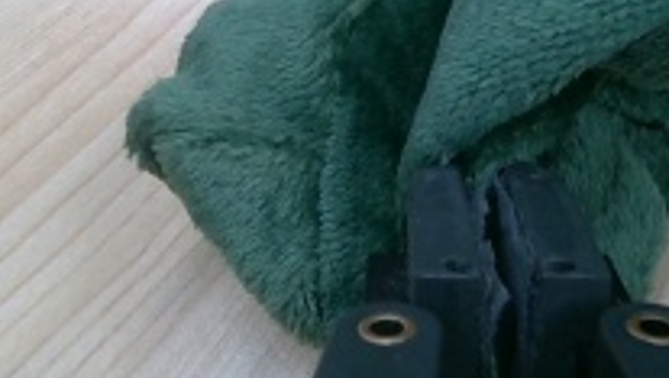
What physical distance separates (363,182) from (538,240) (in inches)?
1.83

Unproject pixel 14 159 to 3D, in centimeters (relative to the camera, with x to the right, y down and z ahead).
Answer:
(-8.3, -0.8, 19.2)

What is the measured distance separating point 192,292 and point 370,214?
0.212ft

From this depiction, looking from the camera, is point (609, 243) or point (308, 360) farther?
point (308, 360)

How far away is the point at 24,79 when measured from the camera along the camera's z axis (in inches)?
8.05

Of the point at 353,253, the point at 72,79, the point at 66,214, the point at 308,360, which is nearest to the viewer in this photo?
the point at 353,253

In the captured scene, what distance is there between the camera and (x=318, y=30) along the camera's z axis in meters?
0.127

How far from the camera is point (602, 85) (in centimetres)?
12.4

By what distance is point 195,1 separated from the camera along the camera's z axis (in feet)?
0.699

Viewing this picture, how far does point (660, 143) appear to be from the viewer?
0.153 meters

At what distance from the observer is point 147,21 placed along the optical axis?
0.211m

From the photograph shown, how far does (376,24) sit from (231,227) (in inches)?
1.77

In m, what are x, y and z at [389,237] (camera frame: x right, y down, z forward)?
(0.010, 0.008, 0.122)

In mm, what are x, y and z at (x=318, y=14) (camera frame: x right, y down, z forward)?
(-3, -32, 129)

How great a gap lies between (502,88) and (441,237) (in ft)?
0.075

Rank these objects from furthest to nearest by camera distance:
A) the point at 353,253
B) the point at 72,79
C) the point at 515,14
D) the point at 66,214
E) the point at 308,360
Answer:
the point at 72,79 → the point at 66,214 → the point at 308,360 → the point at 353,253 → the point at 515,14

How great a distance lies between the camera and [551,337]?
0.076m

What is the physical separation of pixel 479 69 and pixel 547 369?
0.131 feet

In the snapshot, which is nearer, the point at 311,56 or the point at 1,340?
the point at 311,56

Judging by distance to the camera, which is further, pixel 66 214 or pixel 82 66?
pixel 82 66

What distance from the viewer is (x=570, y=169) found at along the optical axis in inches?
4.73

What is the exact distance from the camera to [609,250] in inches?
4.76

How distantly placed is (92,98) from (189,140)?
82mm
